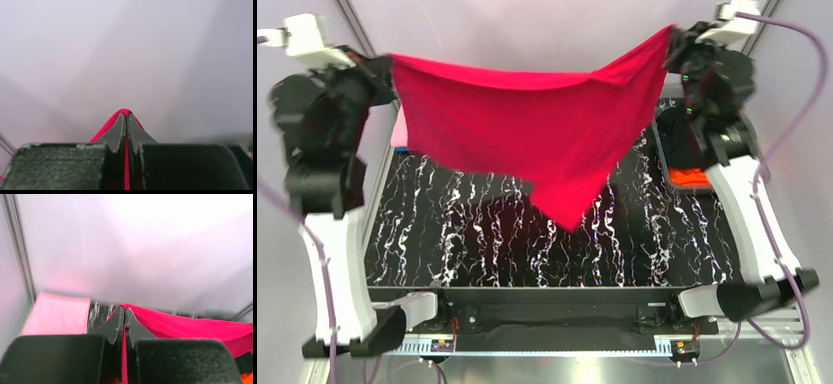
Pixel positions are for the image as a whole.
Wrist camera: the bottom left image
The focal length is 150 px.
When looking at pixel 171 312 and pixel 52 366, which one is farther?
pixel 171 312

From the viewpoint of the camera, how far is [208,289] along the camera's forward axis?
2.626ft

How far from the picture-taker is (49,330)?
2.102 ft

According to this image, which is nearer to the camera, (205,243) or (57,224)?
(57,224)

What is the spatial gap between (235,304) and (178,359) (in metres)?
1.087

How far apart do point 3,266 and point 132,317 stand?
54.3 cm

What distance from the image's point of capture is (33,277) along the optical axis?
2.189 ft

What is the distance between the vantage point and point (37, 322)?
65.3 cm

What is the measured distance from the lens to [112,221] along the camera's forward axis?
1.728 feet

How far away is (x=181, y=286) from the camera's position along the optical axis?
774mm

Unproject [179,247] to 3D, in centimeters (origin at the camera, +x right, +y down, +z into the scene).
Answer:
(21.0, -17.1, 61.8)

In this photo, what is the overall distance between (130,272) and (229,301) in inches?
24.85

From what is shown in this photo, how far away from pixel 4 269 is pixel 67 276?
0.768 feet

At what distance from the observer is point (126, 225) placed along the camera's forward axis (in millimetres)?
539

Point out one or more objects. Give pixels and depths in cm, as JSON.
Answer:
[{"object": "light pink t-shirt", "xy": [57, 314], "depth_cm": 70.3}]

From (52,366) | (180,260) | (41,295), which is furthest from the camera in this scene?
(41,295)

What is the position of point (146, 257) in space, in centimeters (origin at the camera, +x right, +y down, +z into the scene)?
(8.2, -13.6, 63.9)

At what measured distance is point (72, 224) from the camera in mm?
521
